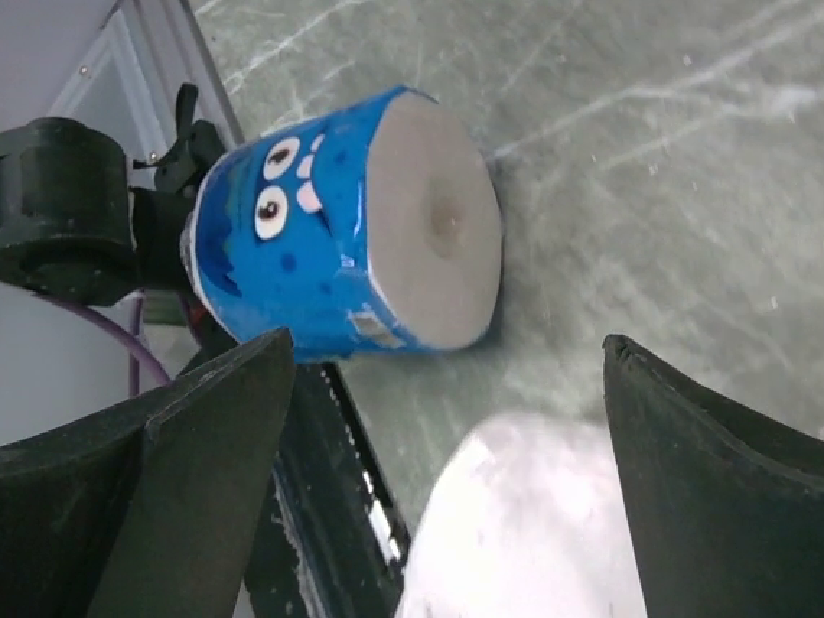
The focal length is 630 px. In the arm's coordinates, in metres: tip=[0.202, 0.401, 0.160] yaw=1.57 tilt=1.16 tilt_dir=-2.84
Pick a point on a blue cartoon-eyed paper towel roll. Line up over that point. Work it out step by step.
Blue cartoon-eyed paper towel roll: pixel (342, 241)
Spot straight below the gripper: (644, 367)
Offset right in the picture ≈ -0.075 m
Offset up in the picture ≈ 0.044 m
Picture right, in the arm's axes = (cos(yaw), sin(yaw)) = (cos(1.57), sin(1.57)) = (0.001, 1.000)
Picture up, in the arm's axes = (-sin(yaw), cos(yaw)) = (-1.000, 0.001)
Move = offset right * picture right + offset up * picture up = -0.075 * (0.001, 1.000) + 0.044 * (-1.000, 0.001) = (-0.044, -0.075) m
New position = tip + move = (0.202, 0.401) + (-0.044, -0.075) = (0.158, 0.326) m
Distance to move = sqrt((-0.044)^2 + (-0.075)^2) = 0.087 m
Lined up already (within 0.02 m)? 0.087 >= 0.02, so no
